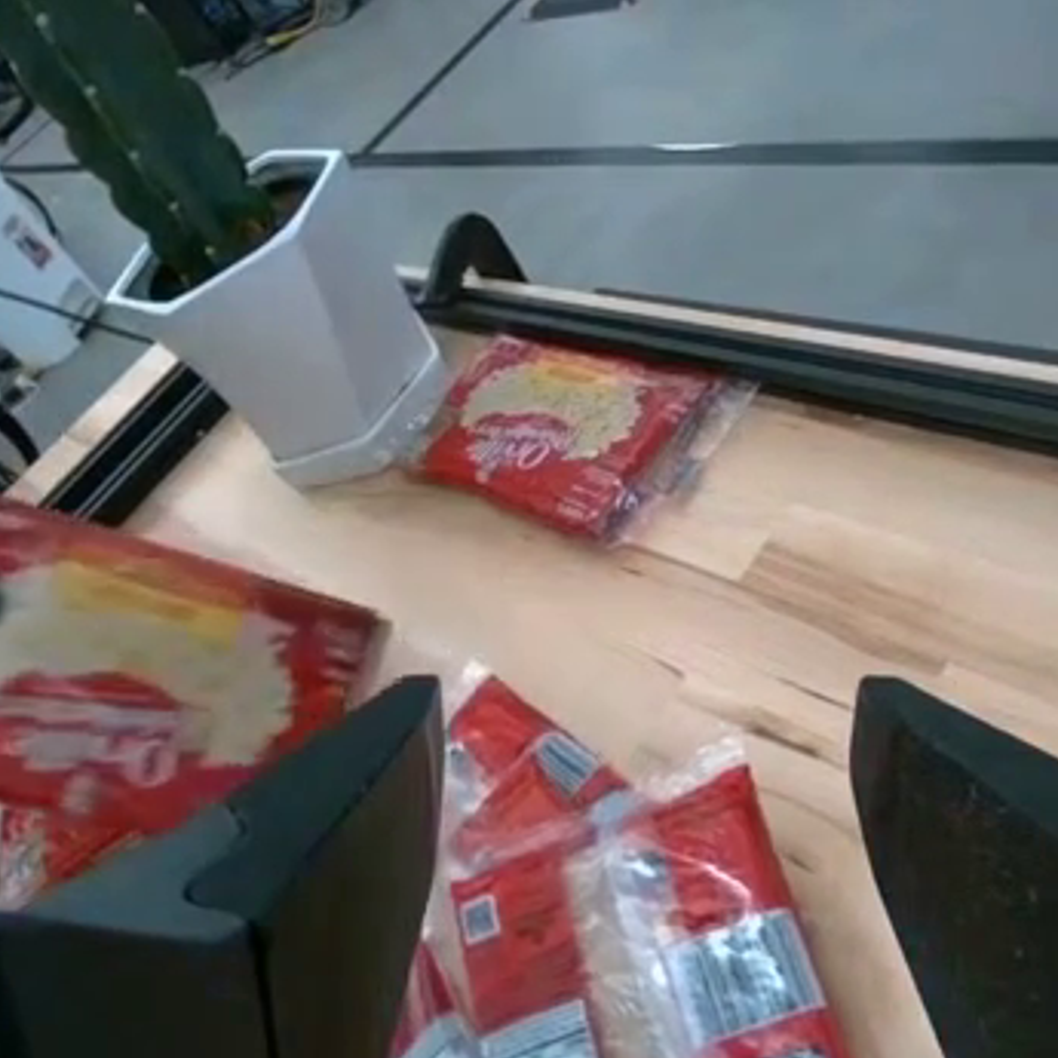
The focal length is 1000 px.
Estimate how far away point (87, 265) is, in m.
3.002
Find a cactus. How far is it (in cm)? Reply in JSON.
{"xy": [81, 41], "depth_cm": 42.9}
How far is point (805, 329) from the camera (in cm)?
47.1
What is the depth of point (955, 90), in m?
2.080
